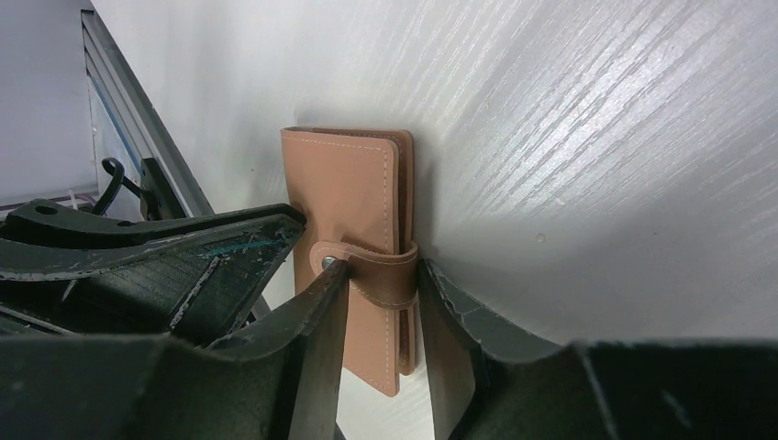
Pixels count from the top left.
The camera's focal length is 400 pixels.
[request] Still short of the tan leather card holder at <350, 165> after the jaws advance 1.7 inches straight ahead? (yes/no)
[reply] No
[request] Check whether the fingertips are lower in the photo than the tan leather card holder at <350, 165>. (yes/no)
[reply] Yes.
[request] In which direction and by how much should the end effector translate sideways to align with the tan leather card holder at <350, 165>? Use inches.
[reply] Roughly 0.5 inches to the left.
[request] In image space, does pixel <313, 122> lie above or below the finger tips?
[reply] In the photo, pixel <313, 122> is above the finger tips.
